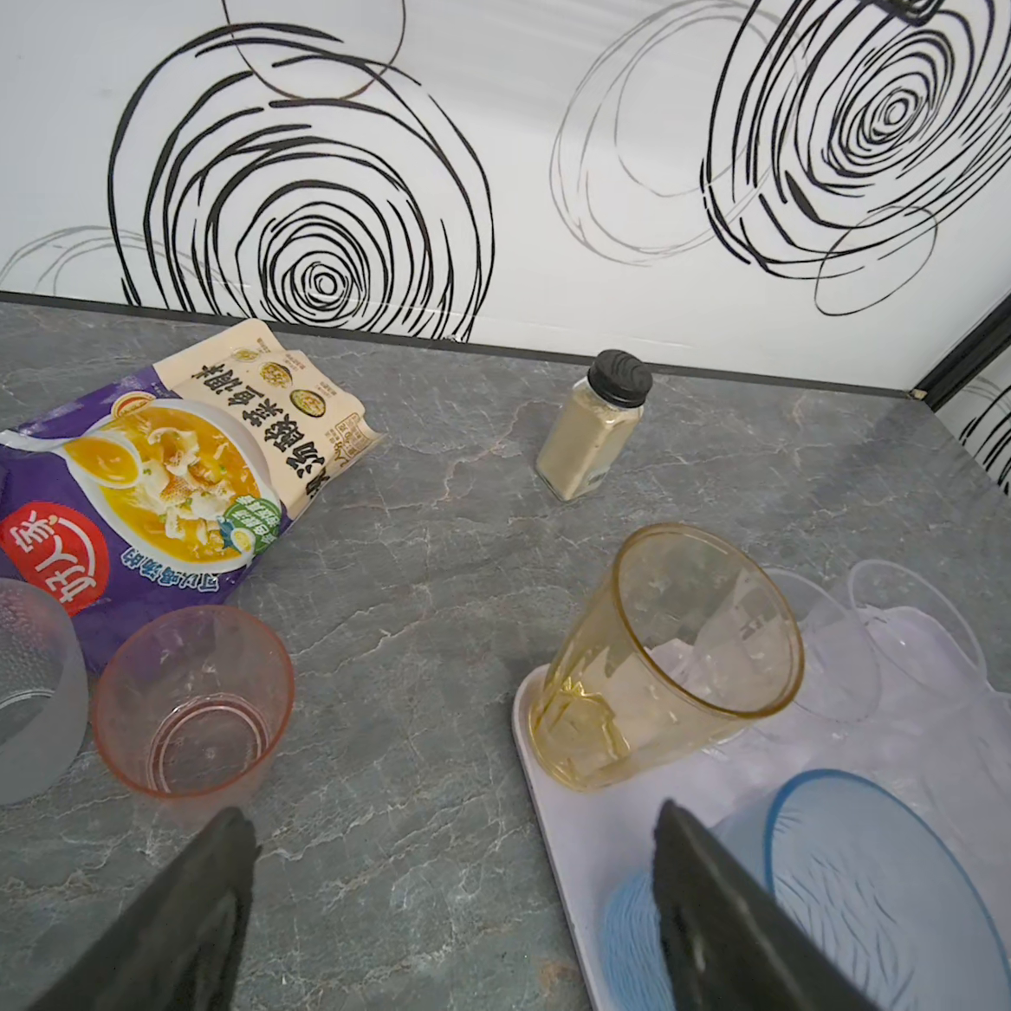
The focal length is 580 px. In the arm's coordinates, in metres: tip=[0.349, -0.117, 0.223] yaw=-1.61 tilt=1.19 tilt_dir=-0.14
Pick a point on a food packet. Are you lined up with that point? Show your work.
Food packet: pixel (134, 496)
Going straight down, the gripper lands at: (325, 965)
Offset right in the picture ≈ -0.141 m
Offset up in the picture ≈ 0.207 m
Picture right, in the arm's axes = (cos(yaw), sin(yaw)) = (cos(-1.61), sin(-1.61)) = (-0.039, -0.999)
Picture up, in the arm's axes = (-sin(yaw), cos(yaw)) = (0.999, -0.039)
Move = offset right × picture right + offset up × picture up = -0.141 × (-0.039, -0.999) + 0.207 × (0.999, -0.039) = (0.212, 0.133) m
Goal = tip + move = (0.349, -0.117) + (0.212, 0.133) = (0.561, 0.016) m
Length of the move = √(0.212² + 0.133²) = 0.250 m
Lined up (within 0.02 m)? 0.250 ≥ 0.02, so no
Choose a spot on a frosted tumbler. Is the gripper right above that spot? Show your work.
Frosted tumbler: pixel (192, 705)
Going straight down, the gripper lands at: (325, 965)
Offset right in the picture ≈ -0.080 m
Offset up in the picture ≈ 0.098 m
Picture right, in the arm's axes = (cos(yaw), sin(yaw)) = (cos(-1.61), sin(-1.61)) = (-0.039, -0.999)
Picture up, in the arm's axes = (-sin(yaw), cos(yaw)) = (0.999, -0.039)
Move = offset right × picture right + offset up × picture up = -0.080 × (-0.039, -0.999) + 0.098 × (0.999, -0.039) = (0.101, 0.076) m
Goal = tip + move = (0.349, -0.117) + (0.101, 0.076) = (0.450, -0.041) m
Length of the move = √(0.101² + 0.076²) = 0.126 m
Lined up (within 0.02 m)? 0.126 ≥ 0.02, so no
